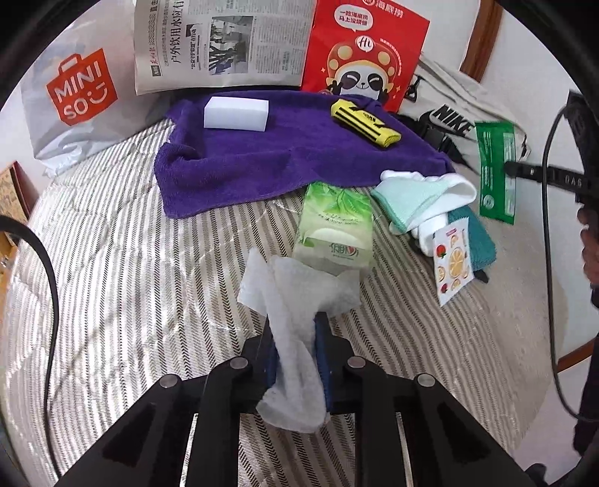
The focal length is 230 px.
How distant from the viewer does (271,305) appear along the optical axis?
0.108m

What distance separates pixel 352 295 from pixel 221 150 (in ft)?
0.684

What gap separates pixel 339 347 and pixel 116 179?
0.905ft

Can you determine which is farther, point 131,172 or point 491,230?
point 491,230

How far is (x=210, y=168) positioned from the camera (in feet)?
0.528

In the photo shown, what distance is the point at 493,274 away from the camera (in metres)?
0.200

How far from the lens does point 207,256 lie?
0.518ft

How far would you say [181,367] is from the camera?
114 mm

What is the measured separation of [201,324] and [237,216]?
0.093 m

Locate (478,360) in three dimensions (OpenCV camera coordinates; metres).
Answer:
(0.159, 0.087, 0.138)

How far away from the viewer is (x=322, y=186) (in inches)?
7.23

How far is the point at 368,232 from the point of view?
0.161 m

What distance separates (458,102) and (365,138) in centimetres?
28.3

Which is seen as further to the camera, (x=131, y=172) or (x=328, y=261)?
(x=131, y=172)

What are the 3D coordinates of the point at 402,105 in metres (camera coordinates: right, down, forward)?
(0.230, -0.334, 0.376)

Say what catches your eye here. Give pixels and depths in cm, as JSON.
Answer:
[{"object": "crumpled white tissue", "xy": [296, 299], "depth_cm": 12.1}]

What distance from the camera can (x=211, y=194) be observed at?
175mm

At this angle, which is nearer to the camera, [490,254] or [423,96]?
[490,254]
